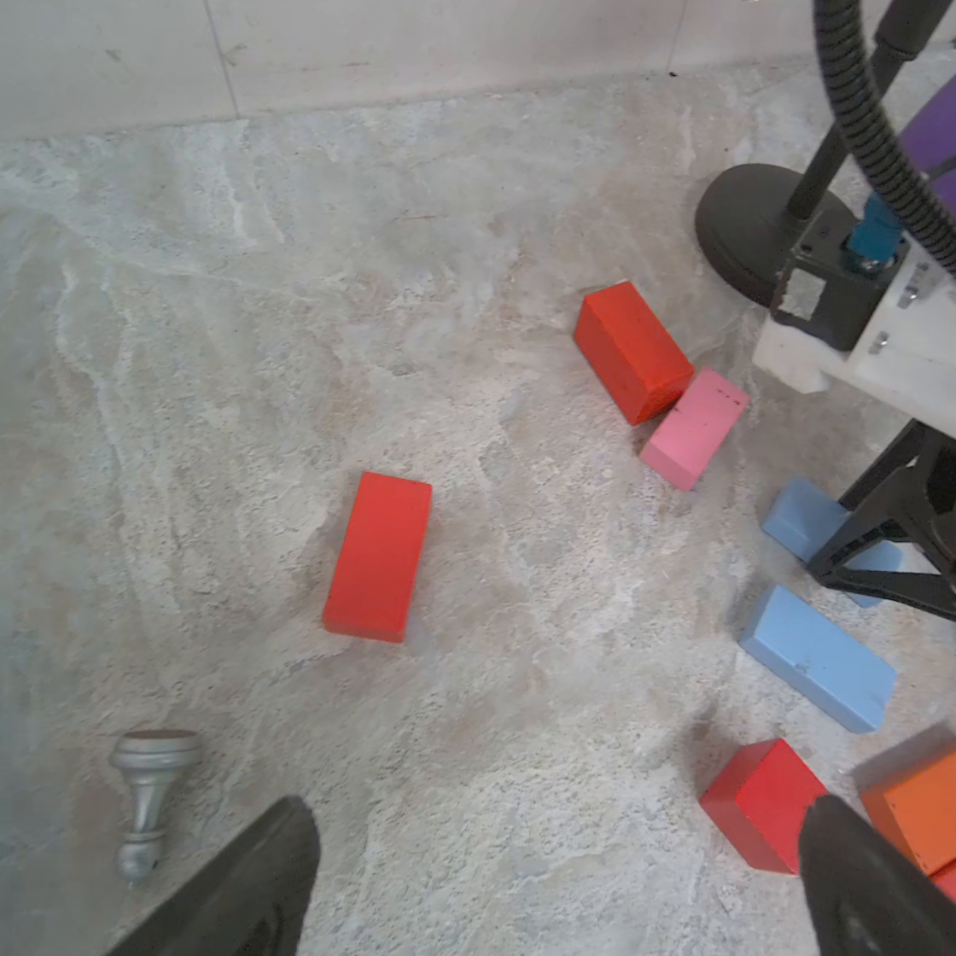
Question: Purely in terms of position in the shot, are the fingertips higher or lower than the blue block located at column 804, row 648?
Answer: lower

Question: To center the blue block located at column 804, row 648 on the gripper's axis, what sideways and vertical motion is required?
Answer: right 97 mm, down 72 mm

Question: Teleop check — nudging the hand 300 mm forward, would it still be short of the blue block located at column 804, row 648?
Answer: no

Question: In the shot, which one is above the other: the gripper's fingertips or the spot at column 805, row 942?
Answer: the gripper's fingertips

